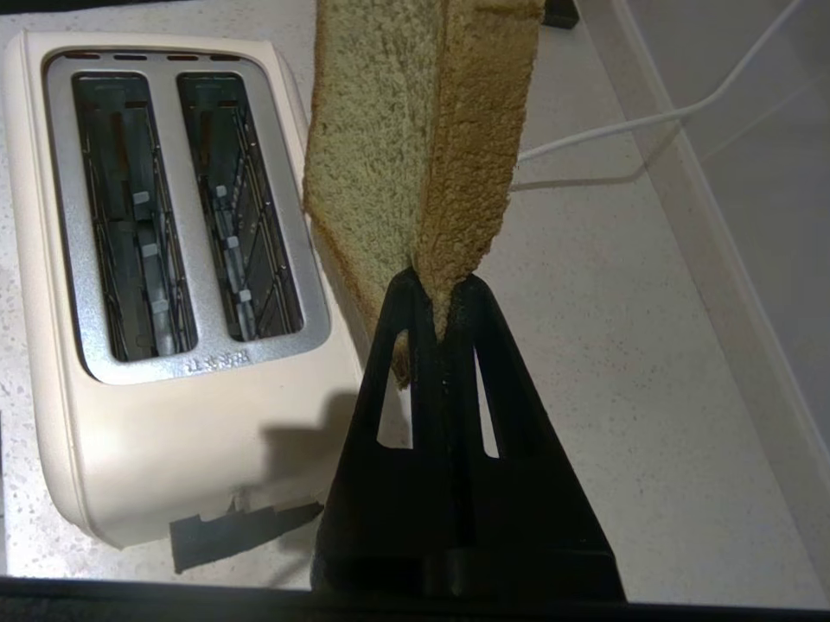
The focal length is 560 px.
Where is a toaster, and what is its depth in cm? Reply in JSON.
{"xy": [196, 351], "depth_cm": 21.5}
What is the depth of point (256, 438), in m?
0.21
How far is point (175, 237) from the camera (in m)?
0.24
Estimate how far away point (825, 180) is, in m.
0.47
